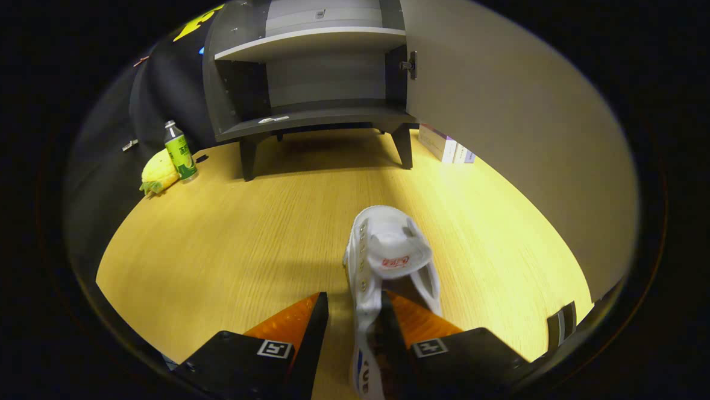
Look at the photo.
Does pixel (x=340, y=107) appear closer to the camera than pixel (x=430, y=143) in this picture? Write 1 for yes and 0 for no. 1
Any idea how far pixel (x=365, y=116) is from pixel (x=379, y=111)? 3.7 cm
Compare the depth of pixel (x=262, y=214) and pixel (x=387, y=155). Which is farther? pixel (x=387, y=155)
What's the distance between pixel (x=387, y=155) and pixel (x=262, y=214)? 26.3 cm
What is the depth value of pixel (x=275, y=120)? 27.4 cm
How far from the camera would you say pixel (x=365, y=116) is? 26.7 cm
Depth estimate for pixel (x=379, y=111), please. 28.5 cm
